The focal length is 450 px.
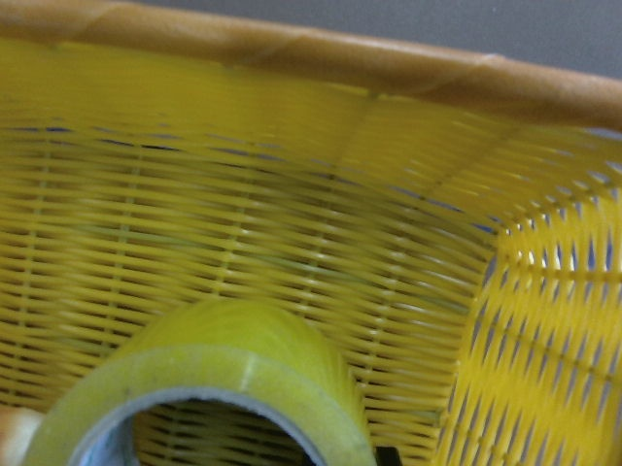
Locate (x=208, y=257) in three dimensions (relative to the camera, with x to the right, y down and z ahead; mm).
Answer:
(-40, 10, 175)

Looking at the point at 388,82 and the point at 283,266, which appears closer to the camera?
the point at 388,82

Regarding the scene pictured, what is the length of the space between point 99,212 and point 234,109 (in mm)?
78

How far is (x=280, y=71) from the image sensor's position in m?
0.112

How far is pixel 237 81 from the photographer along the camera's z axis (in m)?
0.120

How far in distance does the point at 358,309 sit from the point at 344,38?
101 mm

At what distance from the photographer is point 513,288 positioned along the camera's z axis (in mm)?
161

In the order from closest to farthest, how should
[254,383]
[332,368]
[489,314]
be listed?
[254,383] → [332,368] → [489,314]

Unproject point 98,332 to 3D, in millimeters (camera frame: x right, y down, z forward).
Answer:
(-86, 41, 181)

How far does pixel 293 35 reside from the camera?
0.354ft

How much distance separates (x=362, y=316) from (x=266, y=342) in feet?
0.217

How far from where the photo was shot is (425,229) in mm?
168

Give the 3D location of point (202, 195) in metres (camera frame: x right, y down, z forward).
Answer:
(-0.042, -0.014, 0.172)

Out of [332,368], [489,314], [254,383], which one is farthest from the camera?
[489,314]

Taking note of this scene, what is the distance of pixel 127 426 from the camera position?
174 mm

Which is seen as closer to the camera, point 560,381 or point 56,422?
point 56,422

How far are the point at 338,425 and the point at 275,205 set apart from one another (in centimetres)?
8.7

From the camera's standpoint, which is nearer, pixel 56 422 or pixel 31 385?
pixel 56 422

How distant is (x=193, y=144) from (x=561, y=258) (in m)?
0.133

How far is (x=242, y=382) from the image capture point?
10.6 cm

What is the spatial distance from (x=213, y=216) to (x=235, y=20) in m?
0.082

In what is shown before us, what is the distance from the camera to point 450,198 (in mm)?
161

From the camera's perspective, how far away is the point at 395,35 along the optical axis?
0.556ft
